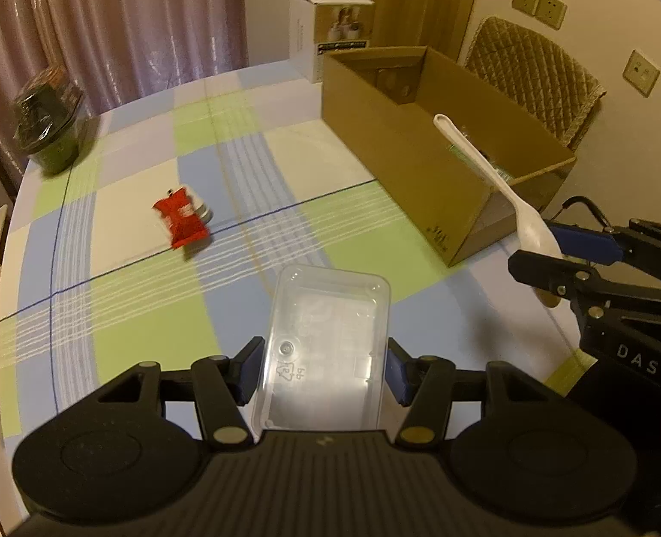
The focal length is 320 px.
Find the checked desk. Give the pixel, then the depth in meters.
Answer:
(129,319), 0.302 meters

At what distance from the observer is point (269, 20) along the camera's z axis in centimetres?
87.8

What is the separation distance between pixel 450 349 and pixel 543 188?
0.23 meters

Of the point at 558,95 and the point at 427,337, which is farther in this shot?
the point at 558,95

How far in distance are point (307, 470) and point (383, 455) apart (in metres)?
0.01

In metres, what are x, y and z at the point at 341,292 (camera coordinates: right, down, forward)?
(0.005, 0.011, 0.152)

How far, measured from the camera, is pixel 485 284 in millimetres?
355

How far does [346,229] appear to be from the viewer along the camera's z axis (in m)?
0.39

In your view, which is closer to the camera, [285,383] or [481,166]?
[285,383]

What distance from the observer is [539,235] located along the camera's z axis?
0.15 m

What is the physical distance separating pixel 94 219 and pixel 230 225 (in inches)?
8.67

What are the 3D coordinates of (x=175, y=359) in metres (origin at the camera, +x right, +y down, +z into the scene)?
(-0.155, 0.091, 0.285)

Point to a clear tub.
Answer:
(326,341)

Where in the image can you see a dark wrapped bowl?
(48, 122)

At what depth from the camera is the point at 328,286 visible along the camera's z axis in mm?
153

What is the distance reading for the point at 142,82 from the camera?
113.3 centimetres

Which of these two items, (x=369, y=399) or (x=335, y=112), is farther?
(x=335, y=112)

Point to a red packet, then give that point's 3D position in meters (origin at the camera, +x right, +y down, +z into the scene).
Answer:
(181,217), at (-0.165, -0.057, 0.326)

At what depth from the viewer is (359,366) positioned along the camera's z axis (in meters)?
0.14

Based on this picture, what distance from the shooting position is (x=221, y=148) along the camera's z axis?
455 mm

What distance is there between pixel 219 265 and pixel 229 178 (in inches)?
5.63
